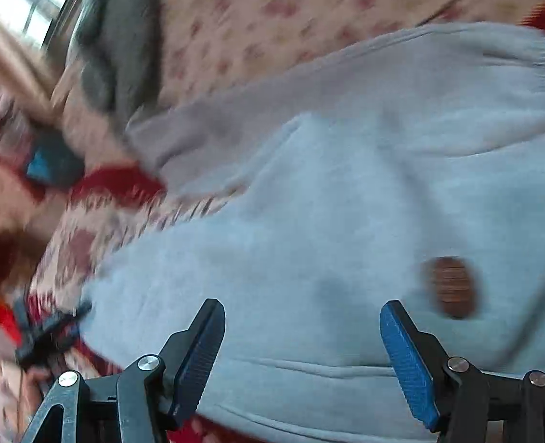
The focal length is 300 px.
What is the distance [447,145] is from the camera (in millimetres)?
207

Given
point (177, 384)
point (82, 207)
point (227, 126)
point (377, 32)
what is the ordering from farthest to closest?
point (82, 207) > point (227, 126) > point (377, 32) > point (177, 384)

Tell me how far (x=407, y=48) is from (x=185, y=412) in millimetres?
359

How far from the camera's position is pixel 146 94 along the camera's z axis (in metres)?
0.568

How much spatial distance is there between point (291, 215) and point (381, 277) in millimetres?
99

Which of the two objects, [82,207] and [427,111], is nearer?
[427,111]

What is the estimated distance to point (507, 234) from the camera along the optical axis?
0.404 ft

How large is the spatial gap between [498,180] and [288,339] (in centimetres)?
17.8

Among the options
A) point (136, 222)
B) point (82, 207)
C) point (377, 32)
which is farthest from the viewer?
point (82, 207)

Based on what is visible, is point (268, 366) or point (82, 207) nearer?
point (268, 366)

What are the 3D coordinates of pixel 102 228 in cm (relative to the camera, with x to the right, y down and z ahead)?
(-45.3, 1.6, 69.0)

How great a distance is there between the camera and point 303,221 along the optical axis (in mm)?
222

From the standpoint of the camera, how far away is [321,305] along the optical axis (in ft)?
0.586

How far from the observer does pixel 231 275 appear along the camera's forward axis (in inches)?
10.43

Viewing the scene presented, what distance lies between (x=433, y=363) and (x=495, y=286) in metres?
0.073

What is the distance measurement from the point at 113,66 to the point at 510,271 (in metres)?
0.774

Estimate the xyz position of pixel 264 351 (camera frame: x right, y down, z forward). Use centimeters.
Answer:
(-0.7, 9.1, 19.4)

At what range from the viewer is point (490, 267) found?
11.9cm

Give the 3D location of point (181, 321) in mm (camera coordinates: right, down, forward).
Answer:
(-98, 104, 288)

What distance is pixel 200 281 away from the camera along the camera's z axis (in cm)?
29.3

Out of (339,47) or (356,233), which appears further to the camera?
(339,47)

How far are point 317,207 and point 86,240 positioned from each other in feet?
2.309

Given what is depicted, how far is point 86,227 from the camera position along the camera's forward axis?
0.692 metres
